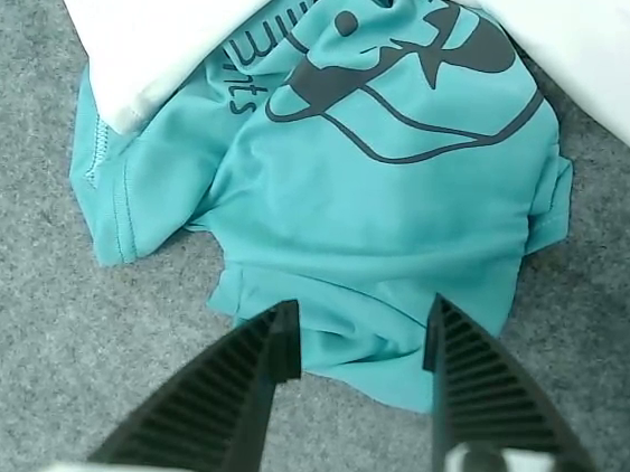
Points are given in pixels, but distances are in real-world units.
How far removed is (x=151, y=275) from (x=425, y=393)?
0.478 feet

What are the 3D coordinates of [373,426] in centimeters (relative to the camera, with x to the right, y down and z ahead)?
(2.8, 9.2, 24.4)

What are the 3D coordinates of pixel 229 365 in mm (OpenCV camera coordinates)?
(-18, 27, 106)

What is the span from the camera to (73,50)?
10.63 inches

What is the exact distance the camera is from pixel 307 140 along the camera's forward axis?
21.9 centimetres

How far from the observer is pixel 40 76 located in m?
0.27

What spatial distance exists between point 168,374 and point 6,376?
0.277ft

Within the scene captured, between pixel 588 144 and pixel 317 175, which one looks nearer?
pixel 317 175

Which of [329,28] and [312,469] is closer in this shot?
[329,28]

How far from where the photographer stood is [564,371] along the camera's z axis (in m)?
0.24

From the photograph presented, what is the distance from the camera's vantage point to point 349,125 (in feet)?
0.69

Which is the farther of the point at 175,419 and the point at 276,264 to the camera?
the point at 276,264

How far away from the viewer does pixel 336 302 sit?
22.5cm

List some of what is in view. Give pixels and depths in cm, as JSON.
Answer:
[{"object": "teal shirt", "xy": [351, 206], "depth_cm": 21.8}]

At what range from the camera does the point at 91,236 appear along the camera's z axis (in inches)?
10.39

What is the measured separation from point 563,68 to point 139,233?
0.20 m

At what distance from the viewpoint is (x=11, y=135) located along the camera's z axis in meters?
0.27

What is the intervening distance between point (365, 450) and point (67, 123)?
8.84 inches
